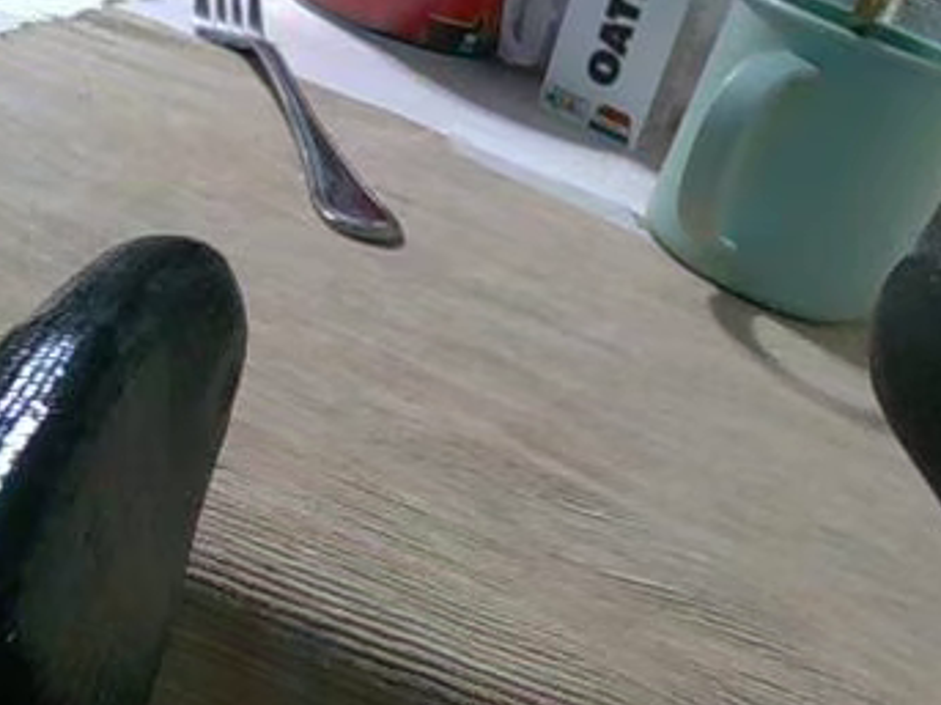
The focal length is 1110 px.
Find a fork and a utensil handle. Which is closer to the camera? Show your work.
Fork: at (229, 17), depth ≈ 39.3 cm
Utensil handle: at (747, 108), depth ≈ 30.0 cm
Compare the depths: 30.0 < 39.3
Answer: utensil handle
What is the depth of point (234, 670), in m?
0.14
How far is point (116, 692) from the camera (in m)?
0.07
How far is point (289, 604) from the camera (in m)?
0.14
